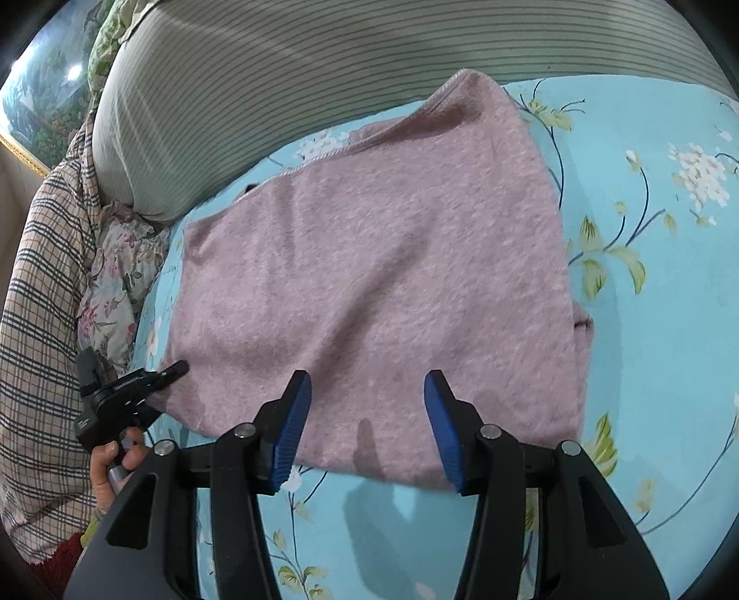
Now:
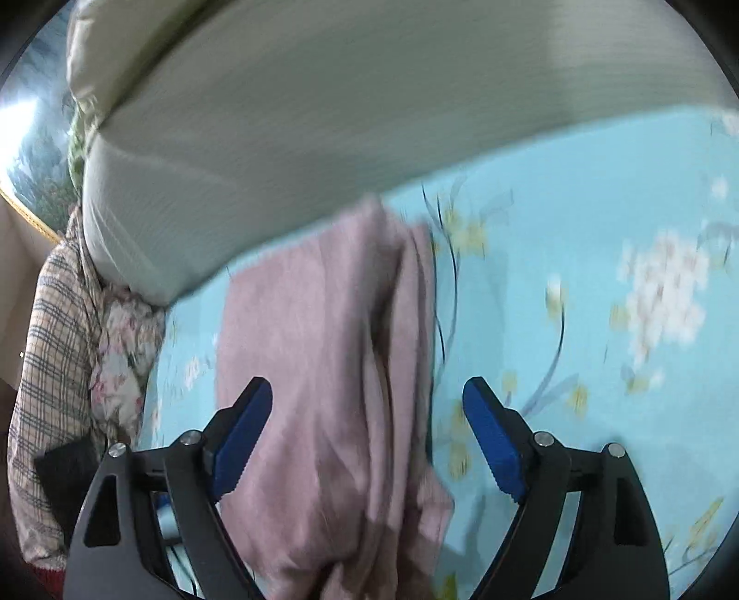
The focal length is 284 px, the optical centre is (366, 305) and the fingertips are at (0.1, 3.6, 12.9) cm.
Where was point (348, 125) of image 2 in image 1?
[442, 20]
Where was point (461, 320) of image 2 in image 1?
[567, 165]
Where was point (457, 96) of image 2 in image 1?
[538, 24]
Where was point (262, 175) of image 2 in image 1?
[342, 51]
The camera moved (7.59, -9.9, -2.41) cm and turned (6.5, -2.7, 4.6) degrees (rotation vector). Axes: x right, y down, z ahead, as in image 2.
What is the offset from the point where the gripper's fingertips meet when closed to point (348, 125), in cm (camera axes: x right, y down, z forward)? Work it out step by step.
In image 1: (442, 20)
Lens distortion: too large to triangulate
Estimated depth ≈ 20.8 cm
Right of the camera ≈ -1.5 cm
Down from the camera ≈ -15.4 cm
Offset = (right, down, depth) - fingertips = (-1.5, -15.4, 20.8) - (0.1, 3.6, 12.9) = (-1.6, -19.0, 7.9) cm
Would closing now pinch that exact spot? no
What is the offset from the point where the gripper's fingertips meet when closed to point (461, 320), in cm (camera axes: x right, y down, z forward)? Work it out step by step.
In image 1: (567, 165)
Lens distortion: too large to triangulate
Estimated depth ≈ 16.8 cm
Right of the camera ≈ 5.9 cm
Down from the camera ≈ 0.9 cm
Offset = (right, down, depth) - fingertips = (5.9, 0.9, 16.8) - (0.1, 3.6, 12.9) = (5.8, -2.7, 3.9) cm
Would closing now pinch that exact spot? no
